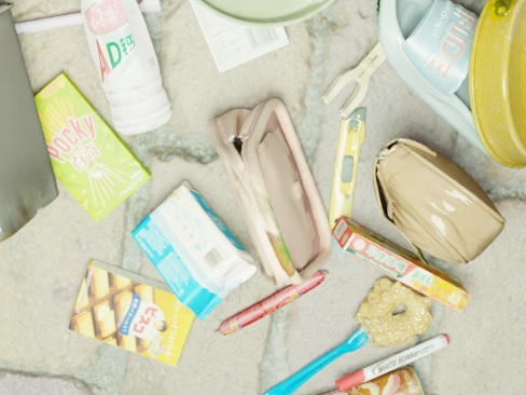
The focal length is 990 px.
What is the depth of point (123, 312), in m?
1.17
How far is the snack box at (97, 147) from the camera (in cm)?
113.7
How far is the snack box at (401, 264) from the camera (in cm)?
112.1
